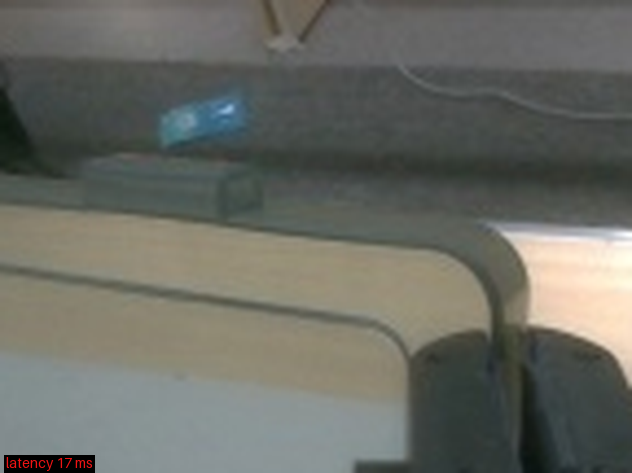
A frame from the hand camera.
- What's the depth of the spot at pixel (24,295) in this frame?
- 0.17 m.
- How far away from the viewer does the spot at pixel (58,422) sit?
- 0.17 m.
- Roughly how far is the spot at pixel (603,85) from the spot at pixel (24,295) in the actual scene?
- 1.46 m.
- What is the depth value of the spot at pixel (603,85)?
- 1.52 m.
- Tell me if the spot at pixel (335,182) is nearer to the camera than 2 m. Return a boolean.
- True
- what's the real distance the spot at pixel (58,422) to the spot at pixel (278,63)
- 1.66 m.
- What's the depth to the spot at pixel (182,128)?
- 1.68 m.
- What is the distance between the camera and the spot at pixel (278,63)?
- 1.79 m.
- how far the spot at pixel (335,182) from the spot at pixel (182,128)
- 0.33 m.
